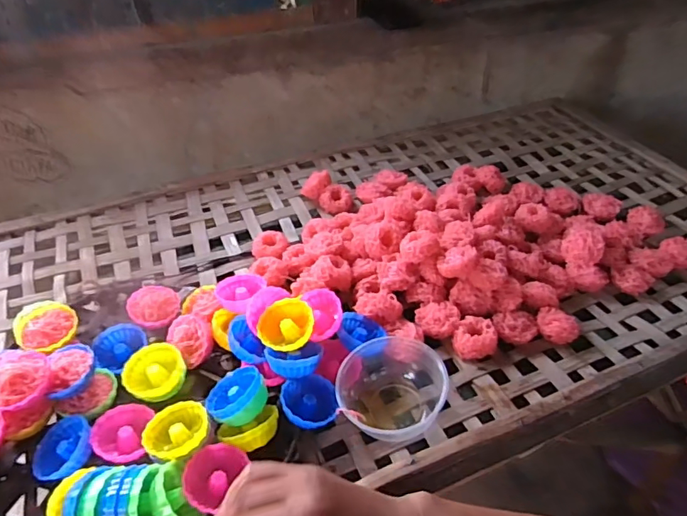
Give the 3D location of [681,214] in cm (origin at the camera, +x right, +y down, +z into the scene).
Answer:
(54.5, -7.0, 78.0)

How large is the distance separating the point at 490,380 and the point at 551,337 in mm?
99

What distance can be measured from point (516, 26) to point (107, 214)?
2.862 ft

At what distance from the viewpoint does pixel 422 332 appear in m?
0.607

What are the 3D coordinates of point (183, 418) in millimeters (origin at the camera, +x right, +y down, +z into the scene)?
(-162, 163, 517)

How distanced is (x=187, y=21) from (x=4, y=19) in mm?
273

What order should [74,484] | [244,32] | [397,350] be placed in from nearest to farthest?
1. [74,484]
2. [397,350]
3. [244,32]

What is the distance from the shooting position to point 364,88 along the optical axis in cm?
103.3

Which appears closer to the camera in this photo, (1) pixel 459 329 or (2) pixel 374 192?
(1) pixel 459 329

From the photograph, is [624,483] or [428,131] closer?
[428,131]

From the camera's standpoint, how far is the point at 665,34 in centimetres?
112.1

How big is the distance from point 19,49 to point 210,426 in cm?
72.1

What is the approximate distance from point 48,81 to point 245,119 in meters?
0.336

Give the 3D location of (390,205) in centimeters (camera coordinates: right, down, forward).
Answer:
(7.0, -7.7, 73.7)

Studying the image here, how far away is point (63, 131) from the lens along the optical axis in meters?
0.910

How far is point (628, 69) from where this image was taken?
3.851 feet

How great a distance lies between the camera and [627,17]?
42.41 inches

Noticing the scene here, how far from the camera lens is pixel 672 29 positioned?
3.642ft

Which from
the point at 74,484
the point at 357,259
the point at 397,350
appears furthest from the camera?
the point at 357,259

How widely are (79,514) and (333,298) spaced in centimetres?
30.4

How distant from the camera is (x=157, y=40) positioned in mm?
888

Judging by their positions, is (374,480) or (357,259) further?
(357,259)

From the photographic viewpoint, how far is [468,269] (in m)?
0.612
